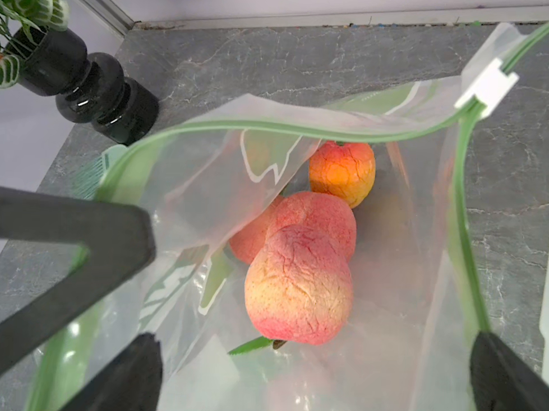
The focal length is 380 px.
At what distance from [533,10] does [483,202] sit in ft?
0.69

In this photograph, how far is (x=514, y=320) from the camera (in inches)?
11.52

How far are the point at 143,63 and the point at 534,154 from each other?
2.008ft

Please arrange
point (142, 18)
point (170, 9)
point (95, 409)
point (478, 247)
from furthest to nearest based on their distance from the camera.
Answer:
point (142, 18), point (170, 9), point (478, 247), point (95, 409)

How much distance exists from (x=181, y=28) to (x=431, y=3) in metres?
0.43

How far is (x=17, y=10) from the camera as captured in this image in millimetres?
408

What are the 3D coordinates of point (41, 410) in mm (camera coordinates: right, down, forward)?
(-57, 46, 109)

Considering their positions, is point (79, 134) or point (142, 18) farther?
point (142, 18)

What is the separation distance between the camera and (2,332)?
0.09 m

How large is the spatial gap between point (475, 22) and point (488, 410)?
0.42 m

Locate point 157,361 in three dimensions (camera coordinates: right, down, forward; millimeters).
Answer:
(-29, 35, 105)

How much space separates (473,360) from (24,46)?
1.741 ft

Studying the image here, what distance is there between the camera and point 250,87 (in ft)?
1.70

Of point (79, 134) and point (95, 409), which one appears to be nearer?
point (95, 409)

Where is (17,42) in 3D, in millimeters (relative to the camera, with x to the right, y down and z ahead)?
(-294, -179, 445)

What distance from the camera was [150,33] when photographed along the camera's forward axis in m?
0.69

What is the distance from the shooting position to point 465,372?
0.30 meters

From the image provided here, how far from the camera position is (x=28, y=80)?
47.3cm

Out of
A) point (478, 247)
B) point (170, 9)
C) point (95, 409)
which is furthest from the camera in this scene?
point (170, 9)

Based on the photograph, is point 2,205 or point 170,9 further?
point 170,9

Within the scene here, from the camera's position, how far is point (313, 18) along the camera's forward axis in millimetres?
504

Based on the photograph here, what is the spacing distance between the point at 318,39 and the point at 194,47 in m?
0.23

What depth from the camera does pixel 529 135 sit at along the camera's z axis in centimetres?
32.1
